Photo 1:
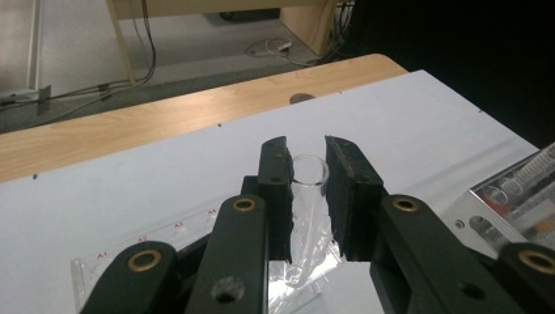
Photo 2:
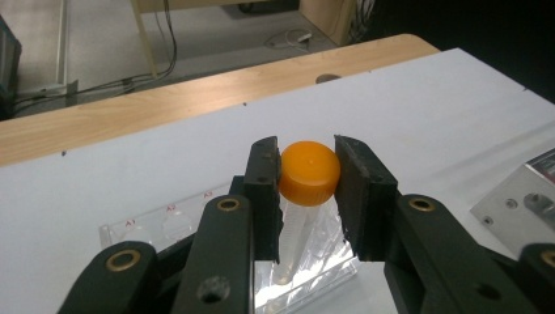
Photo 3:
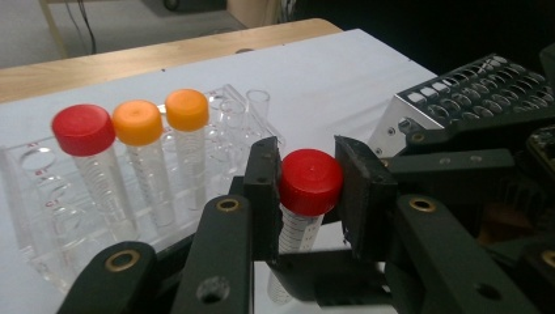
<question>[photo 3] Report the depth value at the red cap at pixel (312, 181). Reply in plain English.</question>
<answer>Roughly 9.6 centimetres.</answer>
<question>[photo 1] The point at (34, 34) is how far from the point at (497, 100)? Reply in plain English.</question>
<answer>Around 240.4 centimetres.</answer>
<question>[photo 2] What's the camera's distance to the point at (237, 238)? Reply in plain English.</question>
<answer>Roughly 6.1 centimetres from the viewpoint.</answer>
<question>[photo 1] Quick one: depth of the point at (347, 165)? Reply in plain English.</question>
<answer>It's 8.6 centimetres away.</answer>
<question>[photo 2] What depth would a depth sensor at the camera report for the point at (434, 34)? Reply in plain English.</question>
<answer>105.6 centimetres.</answer>
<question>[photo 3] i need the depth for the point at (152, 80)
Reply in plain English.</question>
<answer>Maybe 34.4 centimetres.</answer>
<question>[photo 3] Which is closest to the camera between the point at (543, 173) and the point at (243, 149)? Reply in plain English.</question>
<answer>The point at (543, 173) is closer to the camera.</answer>
